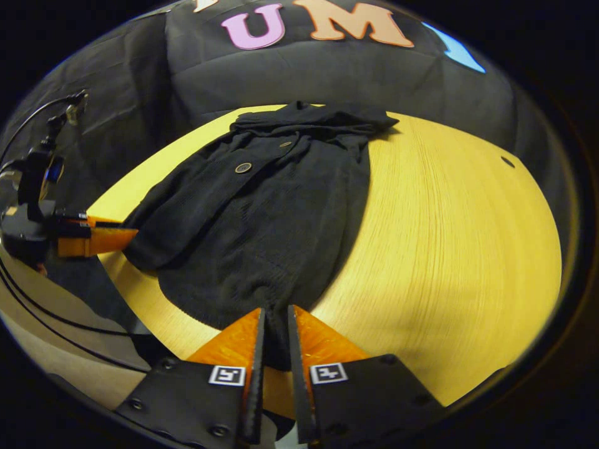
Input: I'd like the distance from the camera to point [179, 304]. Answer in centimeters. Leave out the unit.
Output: 15
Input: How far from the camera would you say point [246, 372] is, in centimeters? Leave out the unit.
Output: 6
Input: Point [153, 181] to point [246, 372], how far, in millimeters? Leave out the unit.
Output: 441
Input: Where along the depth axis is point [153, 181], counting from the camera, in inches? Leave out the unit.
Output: 14
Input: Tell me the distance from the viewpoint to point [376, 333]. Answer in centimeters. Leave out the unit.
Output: 12
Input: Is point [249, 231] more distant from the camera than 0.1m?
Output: yes
